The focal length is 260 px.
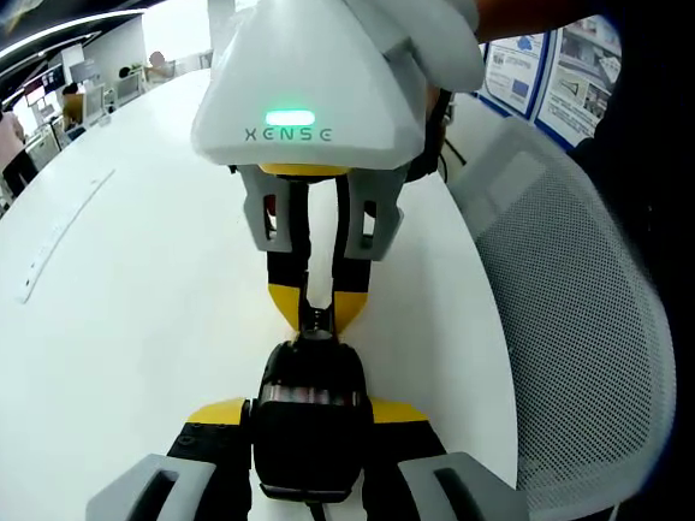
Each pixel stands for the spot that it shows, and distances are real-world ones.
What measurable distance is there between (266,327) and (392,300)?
10.4 cm

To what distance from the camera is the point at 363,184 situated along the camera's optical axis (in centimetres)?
12.2

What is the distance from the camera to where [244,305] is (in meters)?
0.188

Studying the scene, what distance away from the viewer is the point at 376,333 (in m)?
0.189

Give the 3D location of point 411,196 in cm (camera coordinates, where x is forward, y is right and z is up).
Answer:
(31.1, 8.2, 8.1)

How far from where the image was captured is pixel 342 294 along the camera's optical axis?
0.156 metres

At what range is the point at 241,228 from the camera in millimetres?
240

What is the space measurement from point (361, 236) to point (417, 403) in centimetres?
12.3

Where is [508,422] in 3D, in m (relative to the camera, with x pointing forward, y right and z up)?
(0.150, 0.139, -0.129)

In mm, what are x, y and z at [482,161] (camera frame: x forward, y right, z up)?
(304, 191, 139)

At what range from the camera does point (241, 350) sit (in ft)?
0.539

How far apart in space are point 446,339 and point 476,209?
0.209 meters

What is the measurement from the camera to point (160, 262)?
0.656 ft

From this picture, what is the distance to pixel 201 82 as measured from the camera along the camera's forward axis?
798 mm

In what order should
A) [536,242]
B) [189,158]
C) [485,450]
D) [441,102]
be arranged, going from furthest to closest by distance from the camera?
1. [189,158]
2. [536,242]
3. [485,450]
4. [441,102]

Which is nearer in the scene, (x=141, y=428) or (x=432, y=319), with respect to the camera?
(x=141, y=428)

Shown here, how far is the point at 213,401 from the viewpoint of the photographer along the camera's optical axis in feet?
0.449

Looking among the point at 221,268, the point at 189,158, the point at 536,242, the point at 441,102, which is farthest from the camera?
the point at 189,158

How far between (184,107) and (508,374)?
2.876 ft

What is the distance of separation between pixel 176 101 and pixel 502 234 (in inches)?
37.46

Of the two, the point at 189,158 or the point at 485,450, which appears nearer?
the point at 485,450

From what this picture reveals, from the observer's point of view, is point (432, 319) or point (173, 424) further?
point (432, 319)

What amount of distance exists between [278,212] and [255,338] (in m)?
0.097
